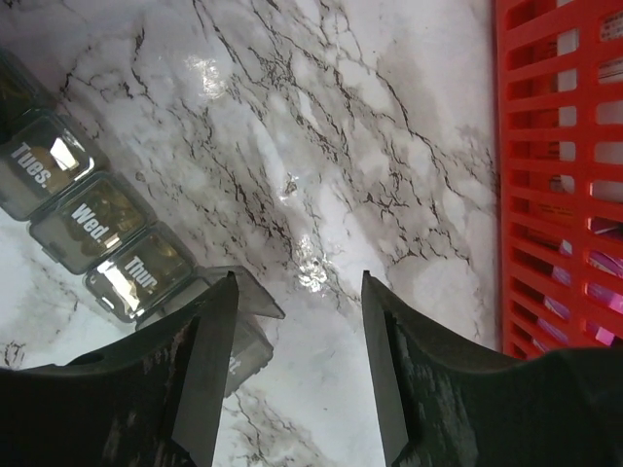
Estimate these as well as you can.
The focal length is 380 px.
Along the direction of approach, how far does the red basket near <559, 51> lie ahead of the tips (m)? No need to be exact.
about 0.08 metres

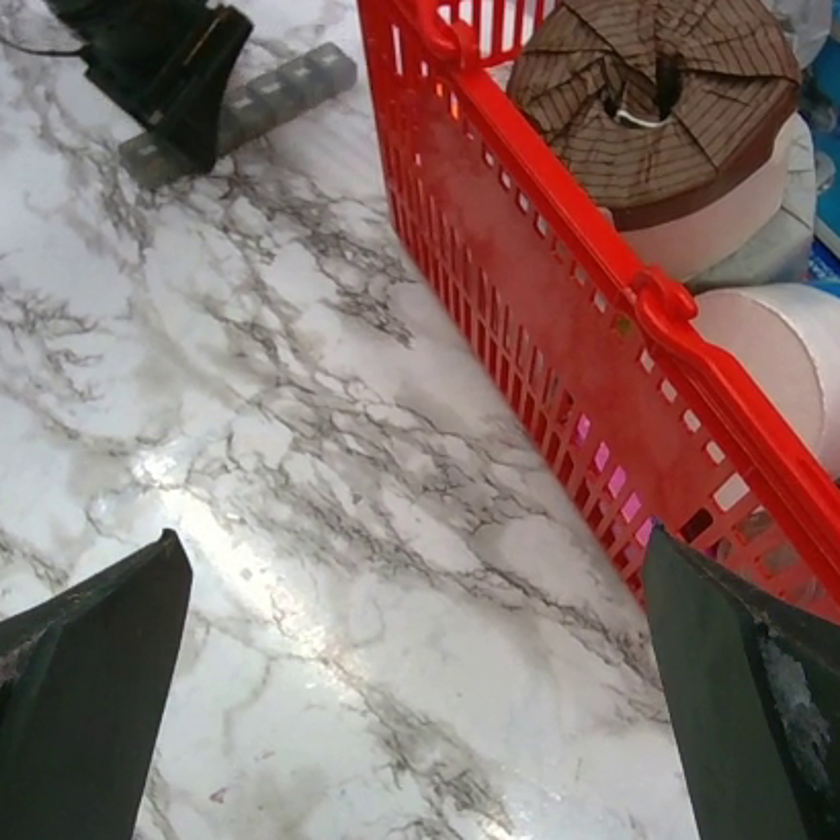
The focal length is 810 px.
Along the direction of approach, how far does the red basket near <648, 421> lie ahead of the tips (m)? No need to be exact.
about 0.15 metres

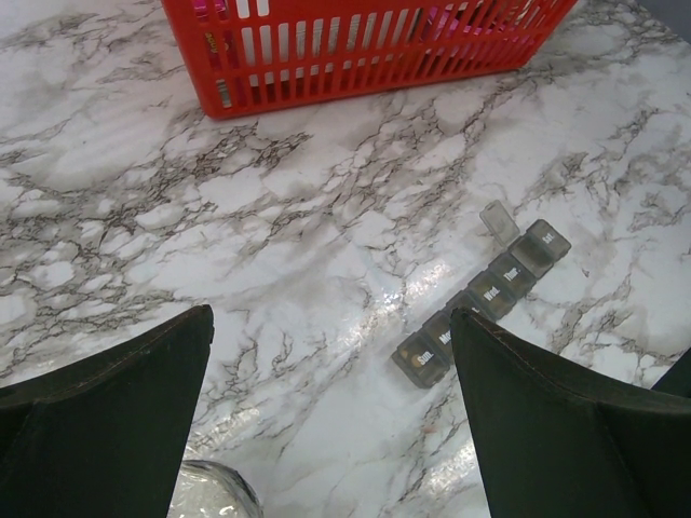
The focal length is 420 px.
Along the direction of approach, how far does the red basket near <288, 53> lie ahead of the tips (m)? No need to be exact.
about 0.29 metres

